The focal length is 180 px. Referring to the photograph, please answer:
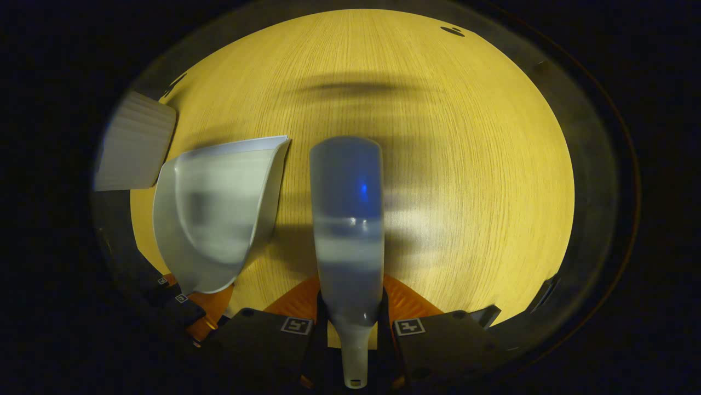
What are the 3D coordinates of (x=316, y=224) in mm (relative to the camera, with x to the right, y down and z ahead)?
(-17, 13, 86)

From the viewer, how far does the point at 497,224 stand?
119 mm

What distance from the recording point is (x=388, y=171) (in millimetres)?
125

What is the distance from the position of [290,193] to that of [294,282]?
9.1cm

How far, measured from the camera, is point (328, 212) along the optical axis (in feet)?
0.265

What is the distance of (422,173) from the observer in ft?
0.400

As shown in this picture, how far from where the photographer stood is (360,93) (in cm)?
12.1

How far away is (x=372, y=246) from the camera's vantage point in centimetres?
8.3

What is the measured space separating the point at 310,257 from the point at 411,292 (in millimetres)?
86

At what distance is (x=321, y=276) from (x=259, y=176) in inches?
4.19

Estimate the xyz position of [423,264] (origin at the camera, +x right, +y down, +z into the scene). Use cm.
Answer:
(5.9, 5.9, 12.8)

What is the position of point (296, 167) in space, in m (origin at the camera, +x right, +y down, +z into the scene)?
(-0.043, -0.031, 0.132)

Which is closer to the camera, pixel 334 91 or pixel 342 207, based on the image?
pixel 342 207

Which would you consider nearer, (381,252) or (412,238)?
(381,252)

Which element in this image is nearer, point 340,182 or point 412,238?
point 340,182

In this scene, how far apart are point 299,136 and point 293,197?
56 mm

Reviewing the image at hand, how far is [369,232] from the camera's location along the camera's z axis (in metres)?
0.082

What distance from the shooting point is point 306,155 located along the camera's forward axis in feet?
0.429

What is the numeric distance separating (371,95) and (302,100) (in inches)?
2.35

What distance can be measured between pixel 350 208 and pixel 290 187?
0.075 meters

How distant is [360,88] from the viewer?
0.120 metres
